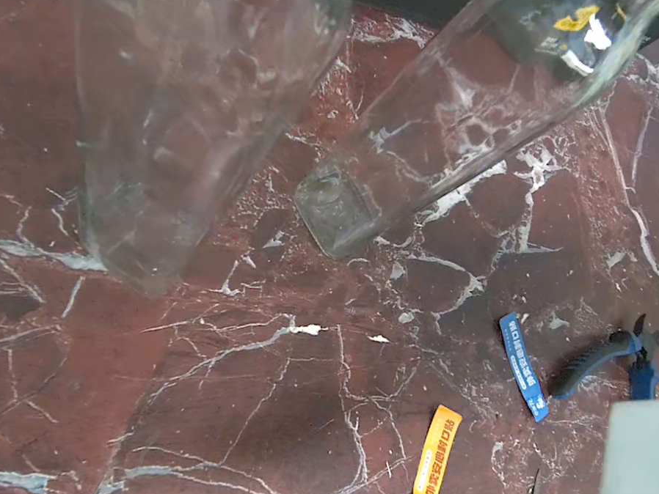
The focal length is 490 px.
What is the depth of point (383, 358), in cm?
33.5
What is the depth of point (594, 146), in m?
0.500
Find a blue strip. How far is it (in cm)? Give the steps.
Position in the image: (528, 383)
Edges: (505, 316), (541, 420)
Size in pixels = √((541 - 505)² + (420 - 316)²) = 110 px
Real size ≈ 8.2 cm
Depth = focal length · real size / size in pixels = 490 · 8.2 / 110 = 36.5 cm
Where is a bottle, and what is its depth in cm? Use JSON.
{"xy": [542, 39], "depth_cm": 16.5}
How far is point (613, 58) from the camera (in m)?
0.163
